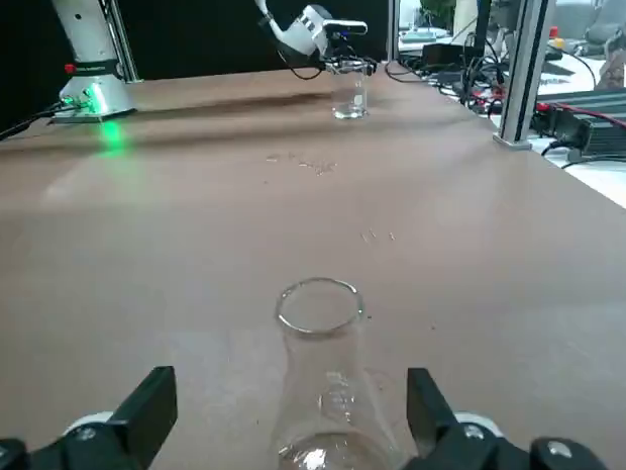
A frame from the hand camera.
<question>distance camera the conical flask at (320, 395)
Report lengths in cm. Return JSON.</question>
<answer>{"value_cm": 28.9}</answer>
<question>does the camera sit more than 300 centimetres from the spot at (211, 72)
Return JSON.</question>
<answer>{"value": false}</answer>
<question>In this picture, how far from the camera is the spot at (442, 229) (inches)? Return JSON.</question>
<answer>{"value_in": 18.9}</answer>
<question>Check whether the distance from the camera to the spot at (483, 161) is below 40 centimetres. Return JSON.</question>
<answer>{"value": false}</answer>
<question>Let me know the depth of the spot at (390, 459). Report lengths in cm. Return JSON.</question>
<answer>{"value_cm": 24.5}</answer>
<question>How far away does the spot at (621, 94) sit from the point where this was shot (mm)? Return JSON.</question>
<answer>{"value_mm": 799}</answer>
